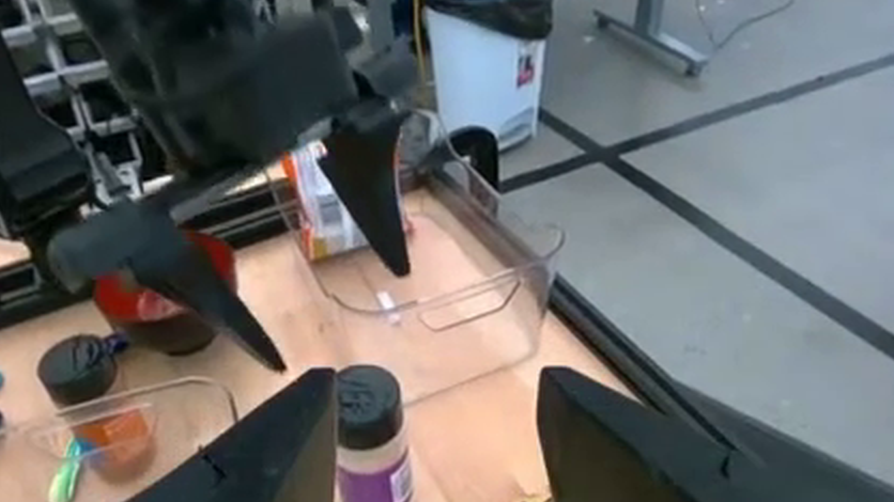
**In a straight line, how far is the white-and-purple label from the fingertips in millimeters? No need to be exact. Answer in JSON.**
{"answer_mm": 312}

